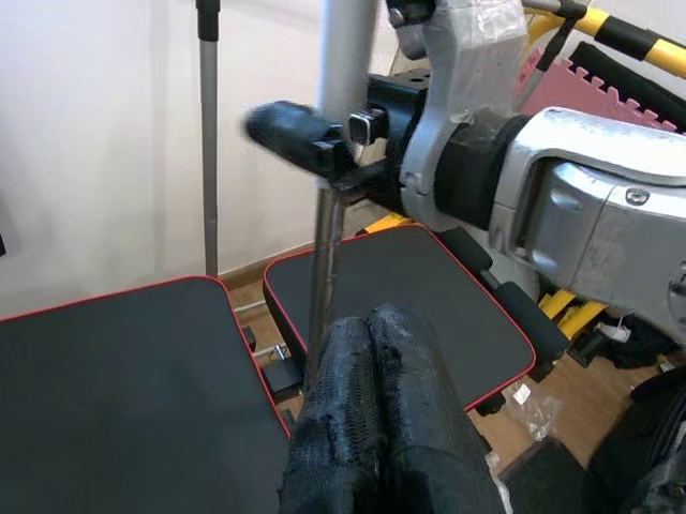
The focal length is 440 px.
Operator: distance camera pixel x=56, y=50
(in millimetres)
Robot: That's 548 mm.
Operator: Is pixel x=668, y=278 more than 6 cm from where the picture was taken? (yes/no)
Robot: Yes
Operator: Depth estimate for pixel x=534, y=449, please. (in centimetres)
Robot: 98.3 cm.
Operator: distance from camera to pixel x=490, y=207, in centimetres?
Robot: Roughly 16.7 cm from the viewpoint.
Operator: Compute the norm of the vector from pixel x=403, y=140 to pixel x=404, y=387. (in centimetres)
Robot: The distance is about 13.0 cm.
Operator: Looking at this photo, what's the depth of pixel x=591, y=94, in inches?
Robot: I'd say 44.1 in.
